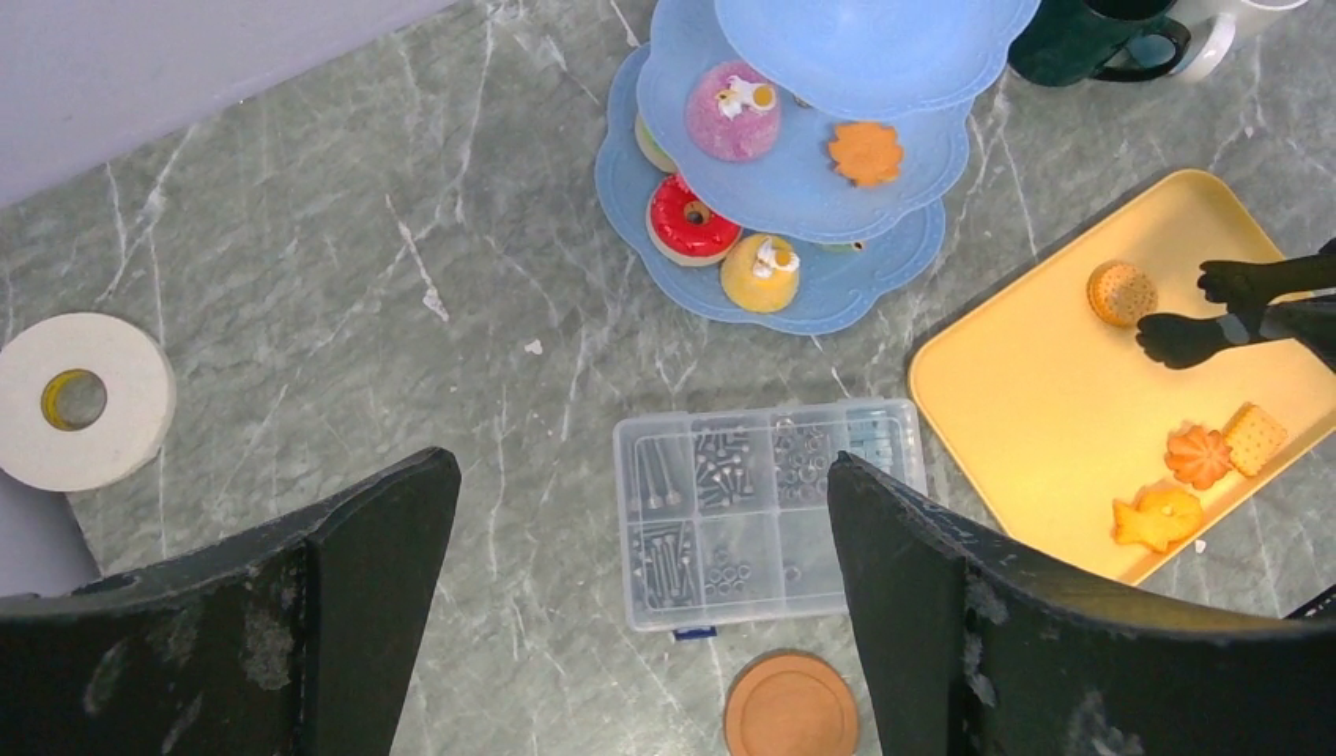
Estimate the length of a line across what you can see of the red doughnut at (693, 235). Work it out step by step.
Actual size ≈ 6.4 cm
Edge pixels: (652, 199), (722, 257)
Size in the image = √((722 − 652)² + (257 − 199)²) = 91 px
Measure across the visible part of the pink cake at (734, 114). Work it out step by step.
Actual size ≈ 5.5 cm
Edge pixels: (698, 84), (772, 146)
Size in the image = √((772 − 698)² + (146 − 84)²) = 97 px
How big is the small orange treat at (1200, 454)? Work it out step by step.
Actual size ≈ 4.3 cm
Edge pixels: (1174, 473), (1223, 439)
Size in the image = √((1223 − 1174)² + (473 − 439)²) = 60 px
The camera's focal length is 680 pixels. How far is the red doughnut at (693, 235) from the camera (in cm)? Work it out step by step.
Distance from the camera = focal length × actual size / size in the image = 680 × 6.4 / 91 = 47.8 cm
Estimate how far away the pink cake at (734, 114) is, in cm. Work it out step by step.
Distance from the camera = focal length × actual size / size in the image = 680 × 5.5 / 97 = 38.6 cm
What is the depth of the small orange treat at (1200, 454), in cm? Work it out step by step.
Distance from the camera = focal length × actual size / size in the image = 680 × 4.3 / 60 = 48.7 cm
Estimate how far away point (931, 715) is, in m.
0.09
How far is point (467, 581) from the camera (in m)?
0.46
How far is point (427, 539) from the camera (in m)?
0.13
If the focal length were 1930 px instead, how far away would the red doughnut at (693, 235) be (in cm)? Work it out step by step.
Distance from the camera = focal length × actual size / size in the image = 1930 × 6.4 / 91 = 135.7 cm
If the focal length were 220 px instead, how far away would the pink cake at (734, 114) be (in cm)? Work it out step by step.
Distance from the camera = focal length × actual size / size in the image = 220 × 5.5 / 97 = 12.5 cm
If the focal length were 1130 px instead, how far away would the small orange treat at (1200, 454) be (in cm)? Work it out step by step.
Distance from the camera = focal length × actual size / size in the image = 1130 × 4.3 / 60 = 81.0 cm
